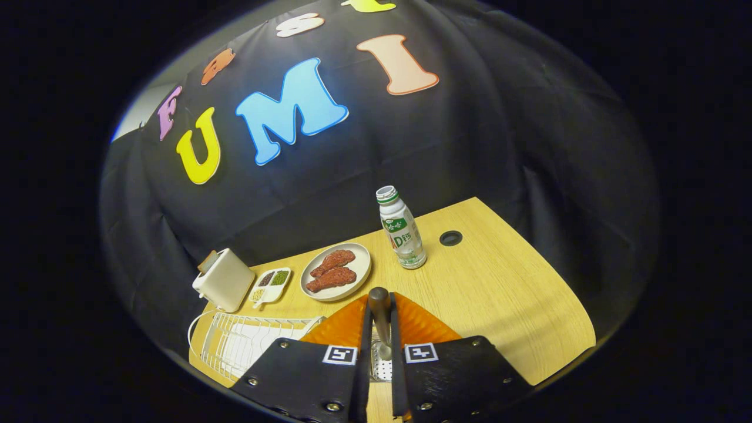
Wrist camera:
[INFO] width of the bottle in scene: 0.054 m.
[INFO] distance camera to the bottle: 0.317 m.
